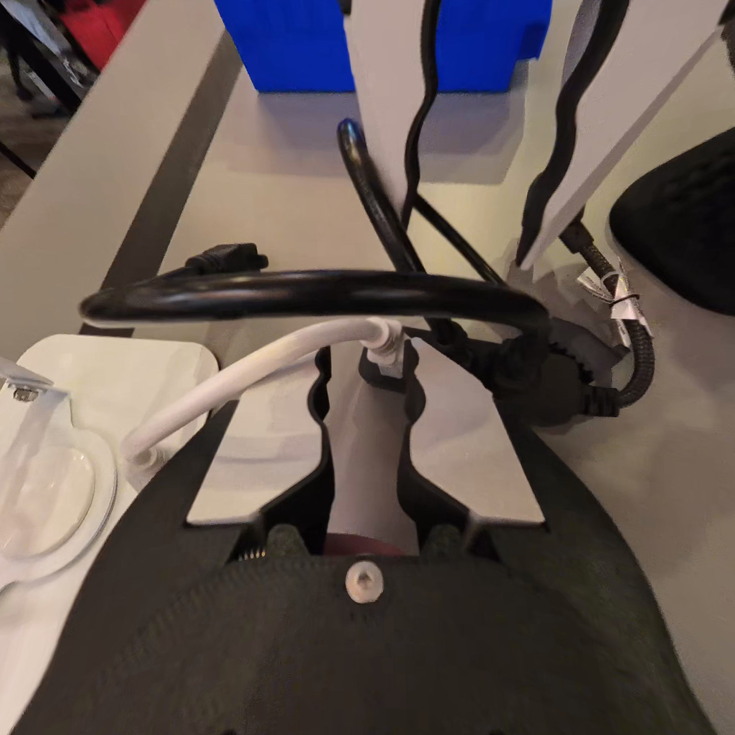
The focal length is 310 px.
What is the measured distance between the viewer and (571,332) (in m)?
0.180

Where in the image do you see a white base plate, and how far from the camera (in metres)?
(99, 378), 0.224 metres

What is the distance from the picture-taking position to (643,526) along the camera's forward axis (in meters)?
0.163

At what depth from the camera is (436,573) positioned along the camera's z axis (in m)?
0.050

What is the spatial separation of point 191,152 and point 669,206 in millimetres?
415

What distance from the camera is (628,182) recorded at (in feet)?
0.809

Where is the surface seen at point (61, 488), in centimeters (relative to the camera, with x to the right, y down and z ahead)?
(-18.9, 7.5, 19.1)

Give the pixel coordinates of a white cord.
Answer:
[238, 378]

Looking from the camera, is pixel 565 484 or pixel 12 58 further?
pixel 12 58

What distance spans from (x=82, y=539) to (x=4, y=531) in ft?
0.164

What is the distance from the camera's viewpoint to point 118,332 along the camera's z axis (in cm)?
24.3

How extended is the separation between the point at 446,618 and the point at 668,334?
9.70 inches

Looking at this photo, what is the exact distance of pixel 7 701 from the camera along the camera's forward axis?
0.521 feet

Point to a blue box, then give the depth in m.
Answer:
[302, 43], 0.289 m

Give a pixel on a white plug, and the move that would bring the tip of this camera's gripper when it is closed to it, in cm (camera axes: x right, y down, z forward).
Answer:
[387,350], offset (0.9, 0.3, -0.5)

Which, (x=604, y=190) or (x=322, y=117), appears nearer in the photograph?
(x=604, y=190)

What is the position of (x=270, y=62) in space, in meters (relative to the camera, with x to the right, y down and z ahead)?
(-0.097, -0.306, 0.309)

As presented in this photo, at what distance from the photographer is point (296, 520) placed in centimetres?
6.9

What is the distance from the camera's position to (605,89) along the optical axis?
0.074 m

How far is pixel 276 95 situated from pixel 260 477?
1.395 feet

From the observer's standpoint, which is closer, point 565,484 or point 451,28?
point 565,484
